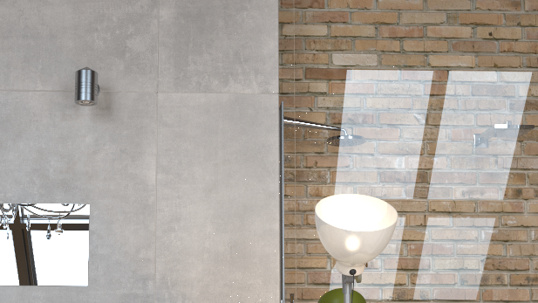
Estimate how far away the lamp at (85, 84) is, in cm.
355.7
